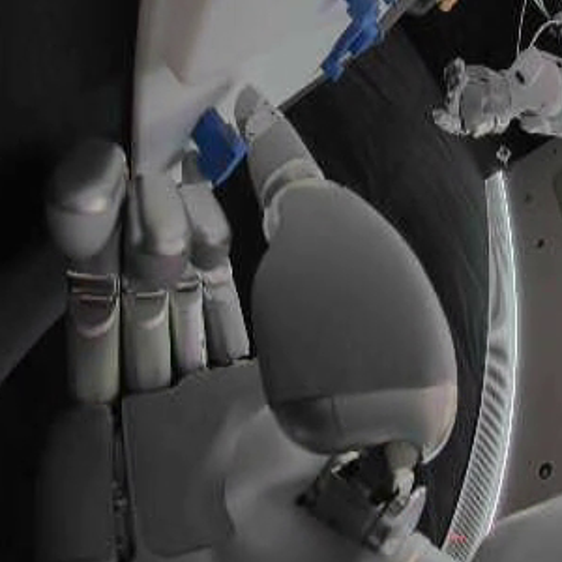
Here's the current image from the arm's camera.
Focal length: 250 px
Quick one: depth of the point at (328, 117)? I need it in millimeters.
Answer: Roughly 952 millimeters.
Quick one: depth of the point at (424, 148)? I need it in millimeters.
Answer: Roughly 1375 millimeters.
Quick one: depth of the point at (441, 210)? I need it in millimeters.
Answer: Roughly 1328 millimeters.
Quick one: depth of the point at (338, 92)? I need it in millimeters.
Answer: Roughly 1017 millimeters.
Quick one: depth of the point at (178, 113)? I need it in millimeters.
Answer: Roughly 83 millimeters.
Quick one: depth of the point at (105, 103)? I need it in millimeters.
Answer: Roughly 55 millimeters.
